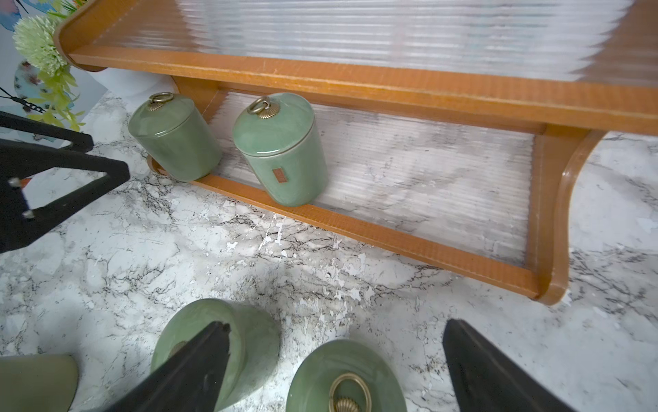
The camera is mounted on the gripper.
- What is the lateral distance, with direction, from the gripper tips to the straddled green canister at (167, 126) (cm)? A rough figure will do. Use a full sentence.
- With respect to the gripper tips, the lateral displacement of the straddled green canister at (167, 126) is 18 centimetres left.
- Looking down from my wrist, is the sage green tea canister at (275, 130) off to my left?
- Yes
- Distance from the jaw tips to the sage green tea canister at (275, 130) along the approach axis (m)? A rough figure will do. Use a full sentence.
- Along the tool axis, the sage green tea canister at (275, 130) sits beyond the tool tip by 0.14 metres.
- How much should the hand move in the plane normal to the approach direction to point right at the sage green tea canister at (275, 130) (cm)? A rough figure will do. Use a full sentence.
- The sideways and vertical offset from the gripper's axis to the sage green tea canister at (275, 130) is 5 centimetres left and 5 centimetres up.
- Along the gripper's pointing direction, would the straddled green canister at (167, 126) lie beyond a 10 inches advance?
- No
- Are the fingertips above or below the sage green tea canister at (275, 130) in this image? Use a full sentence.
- In the image, the fingertips are below the sage green tea canister at (275, 130).
